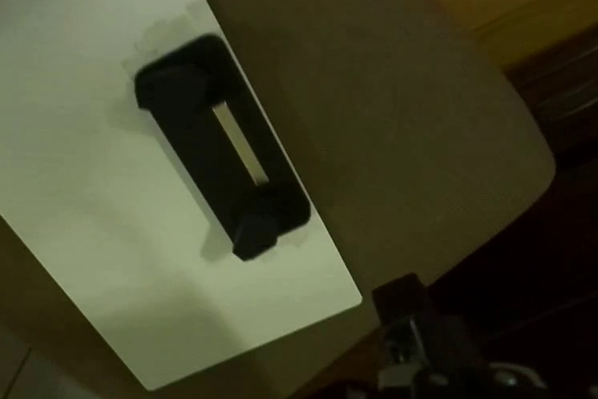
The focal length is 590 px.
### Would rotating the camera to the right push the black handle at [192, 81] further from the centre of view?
yes

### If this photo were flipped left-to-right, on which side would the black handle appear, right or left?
right

